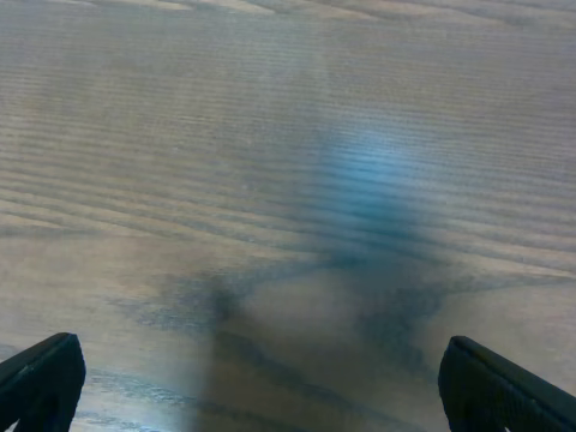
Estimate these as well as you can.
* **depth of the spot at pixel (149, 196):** 0.21 metres.
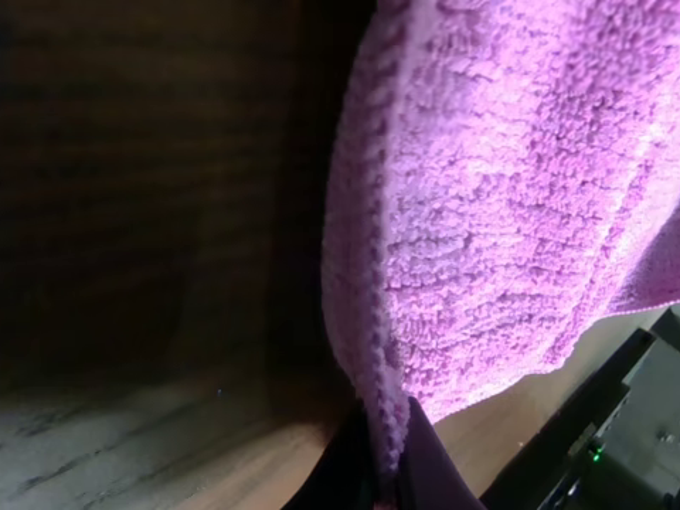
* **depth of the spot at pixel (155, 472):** 0.07 metres.
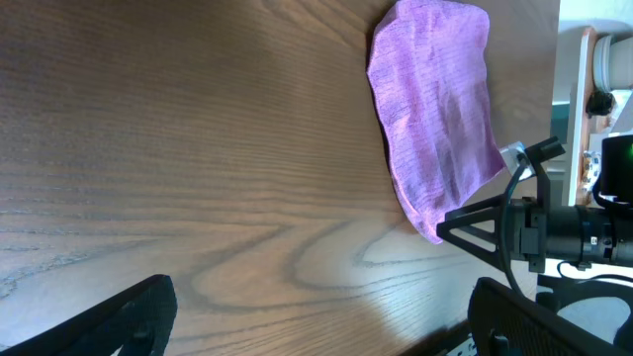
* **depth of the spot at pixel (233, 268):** 0.26 metres.
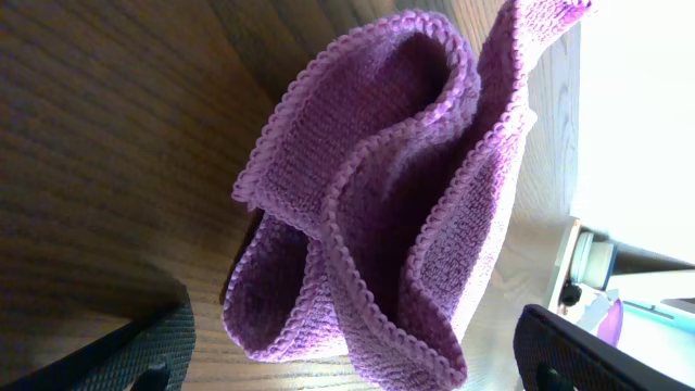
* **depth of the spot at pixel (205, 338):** 0.11 metres.
